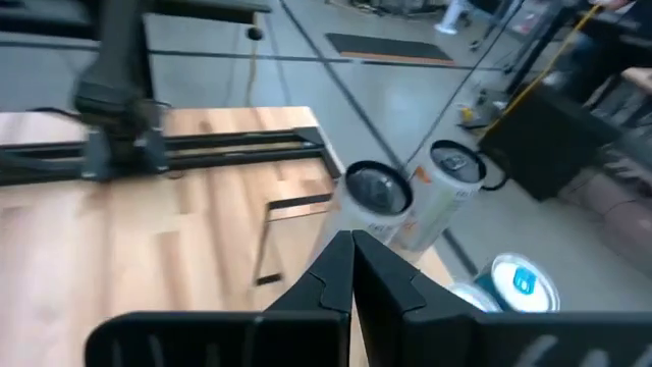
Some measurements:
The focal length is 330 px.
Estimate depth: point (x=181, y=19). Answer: The camera is 2.81 metres from point (x=181, y=19).
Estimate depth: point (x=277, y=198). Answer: The camera is 0.61 metres from point (x=277, y=198).
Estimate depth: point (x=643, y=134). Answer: The camera is 2.15 metres from point (x=643, y=134).
